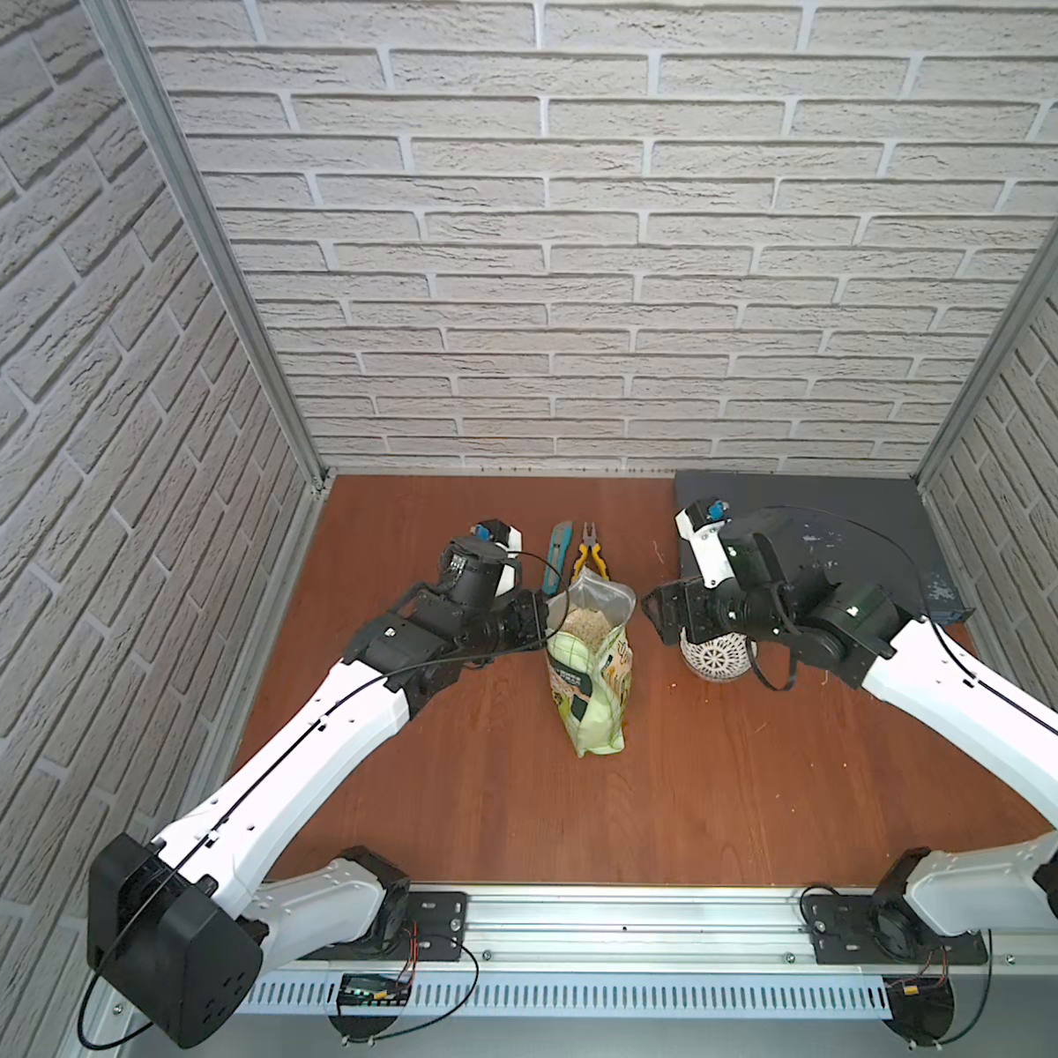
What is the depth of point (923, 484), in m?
1.249
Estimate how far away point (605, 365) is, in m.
1.089
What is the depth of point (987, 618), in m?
1.082
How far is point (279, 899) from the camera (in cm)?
52.3
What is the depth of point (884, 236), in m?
0.918
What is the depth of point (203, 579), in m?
0.908
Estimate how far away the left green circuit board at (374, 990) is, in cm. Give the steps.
Real size: about 8.9 cm
Edges: (338, 990), (411, 990)
Size in pixels = 411 - 338 = 73 px
Focal length: about 640 px
Distance from the camera = focal length * real size / size in pixels = 640 * 8.9 / 73 = 78.0 cm
